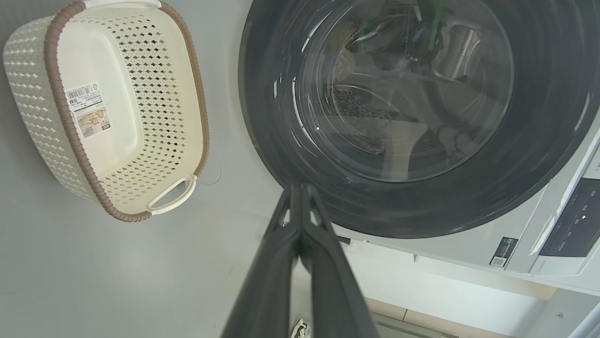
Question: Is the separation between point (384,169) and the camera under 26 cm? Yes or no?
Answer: no

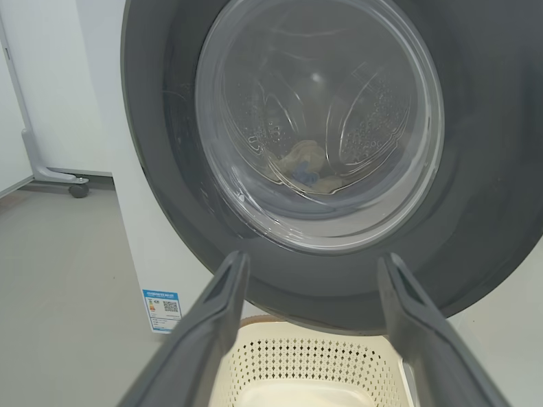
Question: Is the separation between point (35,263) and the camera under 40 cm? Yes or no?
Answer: no

